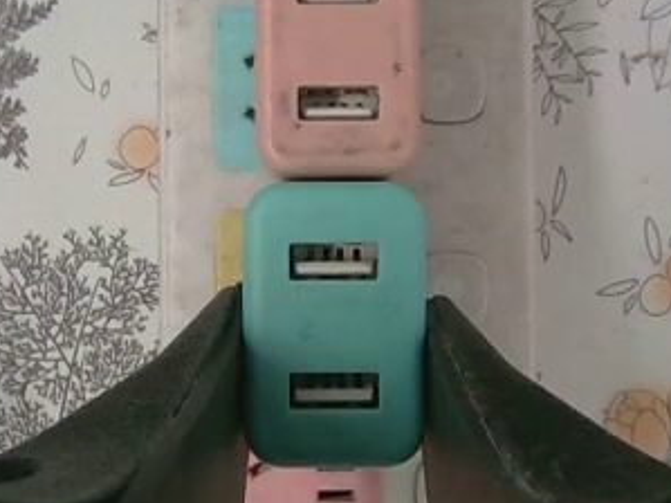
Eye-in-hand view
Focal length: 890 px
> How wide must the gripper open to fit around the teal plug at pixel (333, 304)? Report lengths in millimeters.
Approximately 26 millimeters
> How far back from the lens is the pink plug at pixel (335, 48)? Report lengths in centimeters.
Approximately 13.3 centimeters
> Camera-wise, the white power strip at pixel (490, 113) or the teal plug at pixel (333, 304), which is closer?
The teal plug
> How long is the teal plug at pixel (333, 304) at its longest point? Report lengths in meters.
Approximately 0.041 meters
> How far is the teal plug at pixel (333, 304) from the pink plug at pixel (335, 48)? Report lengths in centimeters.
Approximately 3.8 centimeters
